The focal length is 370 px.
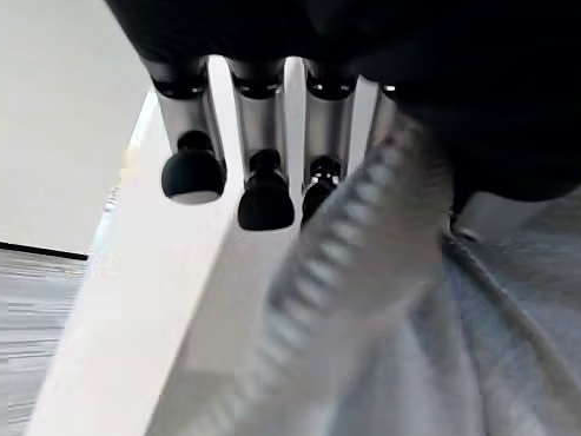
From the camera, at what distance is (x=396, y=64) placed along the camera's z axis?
0.175 feet

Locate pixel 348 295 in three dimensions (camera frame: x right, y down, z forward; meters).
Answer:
(0.014, 0.019, 0.088)

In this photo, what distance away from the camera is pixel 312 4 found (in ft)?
0.166

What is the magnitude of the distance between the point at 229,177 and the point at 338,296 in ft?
0.442

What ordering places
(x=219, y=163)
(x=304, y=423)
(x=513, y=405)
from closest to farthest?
(x=513, y=405), (x=304, y=423), (x=219, y=163)

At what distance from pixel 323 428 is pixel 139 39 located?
0.325 ft

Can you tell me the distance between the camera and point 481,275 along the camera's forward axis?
9.4cm

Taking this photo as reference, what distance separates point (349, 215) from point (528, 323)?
52 millimetres

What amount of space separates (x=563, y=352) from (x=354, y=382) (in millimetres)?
51

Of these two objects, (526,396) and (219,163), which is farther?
(219,163)

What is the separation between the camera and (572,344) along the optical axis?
8.0cm

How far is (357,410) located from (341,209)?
0.054 meters

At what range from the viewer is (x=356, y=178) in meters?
0.085

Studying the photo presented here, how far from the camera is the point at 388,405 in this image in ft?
0.287

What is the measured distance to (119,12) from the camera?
0.062 meters

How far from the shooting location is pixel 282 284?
3.65 inches

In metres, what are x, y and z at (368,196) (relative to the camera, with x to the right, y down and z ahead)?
(0.017, -0.005, 0.082)

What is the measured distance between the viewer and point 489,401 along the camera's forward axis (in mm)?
78

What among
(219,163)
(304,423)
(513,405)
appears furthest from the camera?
(219,163)

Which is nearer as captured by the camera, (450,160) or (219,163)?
(450,160)

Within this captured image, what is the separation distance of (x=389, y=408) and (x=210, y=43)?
0.289ft

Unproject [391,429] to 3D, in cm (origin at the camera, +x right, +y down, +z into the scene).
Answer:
(2.5, 5.2, 8.5)
